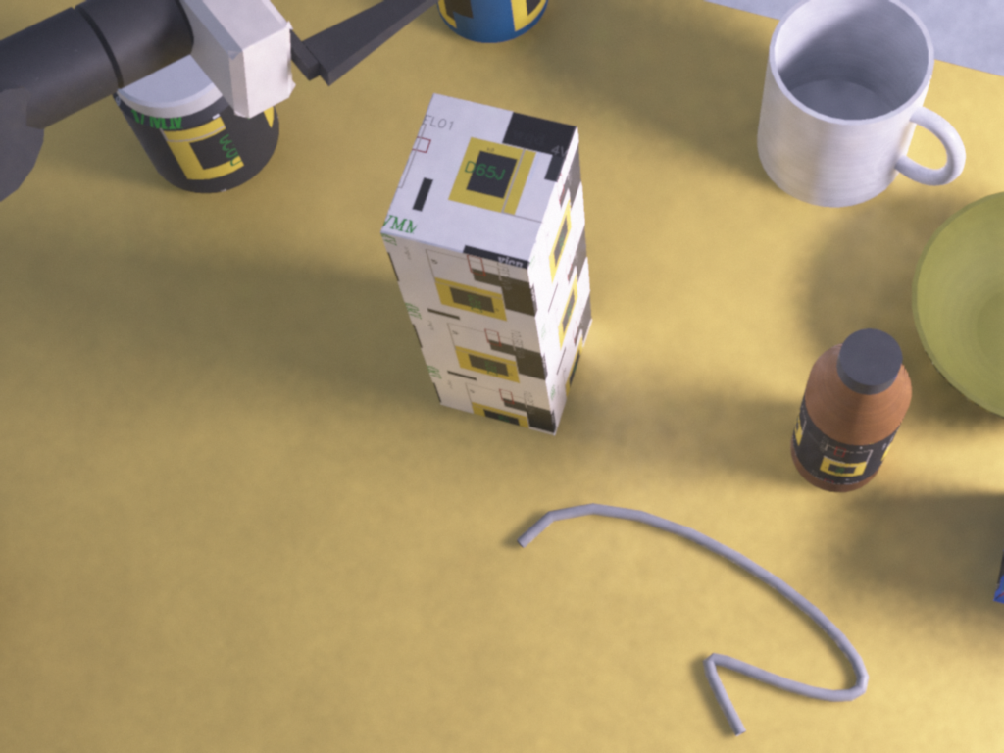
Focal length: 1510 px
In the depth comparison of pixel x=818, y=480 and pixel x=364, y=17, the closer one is pixel x=364, y=17.
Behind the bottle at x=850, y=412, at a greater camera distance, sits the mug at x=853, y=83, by eight inches.
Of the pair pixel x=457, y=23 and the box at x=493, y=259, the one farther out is pixel x=457, y=23.
